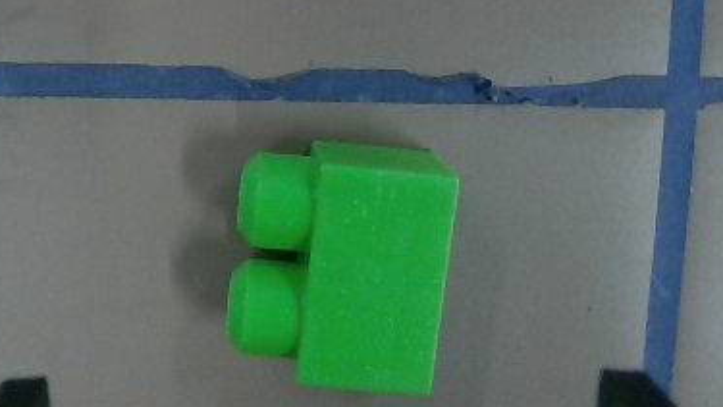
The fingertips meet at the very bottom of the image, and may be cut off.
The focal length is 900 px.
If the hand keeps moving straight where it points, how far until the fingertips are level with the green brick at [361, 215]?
about 0.082 meters
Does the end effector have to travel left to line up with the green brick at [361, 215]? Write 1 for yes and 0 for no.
0
